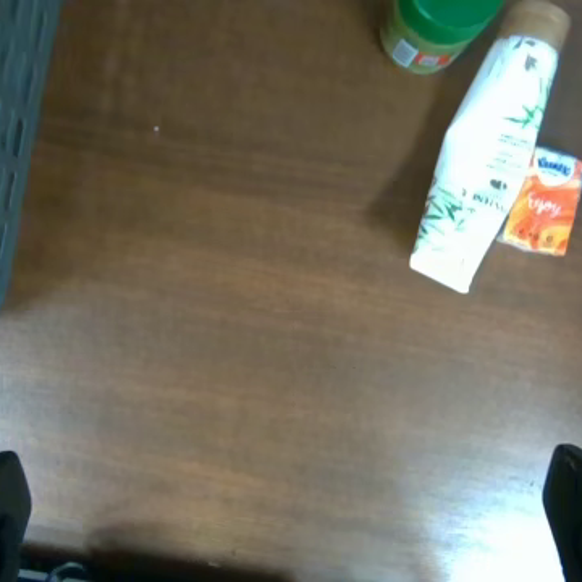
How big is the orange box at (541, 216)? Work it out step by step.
Actual span ≈ 7.8 cm
Edge pixels: (531, 251), (560, 154)
Span in the image = √((560 − 531)² + (251 − 154)²) = 101 px
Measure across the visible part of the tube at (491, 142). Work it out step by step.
Actual span ≈ 6.3 cm
Edge pixels: (450, 129), (531, 156)
Span in the image = √((531 − 450)² + (156 − 129)²) = 85 px
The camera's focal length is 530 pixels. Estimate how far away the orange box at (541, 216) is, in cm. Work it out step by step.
Depth = focal length × actual span ÷ span in the image = 530 × 7.8 ÷ 101 = 40.9 cm
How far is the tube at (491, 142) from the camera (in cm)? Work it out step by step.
Depth = focal length × actual span ÷ span in the image = 530 × 6.3 ÷ 85 = 39.3 cm
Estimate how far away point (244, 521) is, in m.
0.428
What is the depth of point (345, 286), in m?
0.422
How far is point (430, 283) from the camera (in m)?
0.425
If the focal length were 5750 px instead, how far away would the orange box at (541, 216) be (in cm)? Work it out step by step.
Depth = focal length × actual span ÷ span in the image = 5750 × 7.8 ÷ 101 = 444.1 cm
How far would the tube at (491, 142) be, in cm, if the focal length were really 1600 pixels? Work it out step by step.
Depth = focal length × actual span ÷ span in the image = 1600 × 6.3 ÷ 85 = 118.6 cm
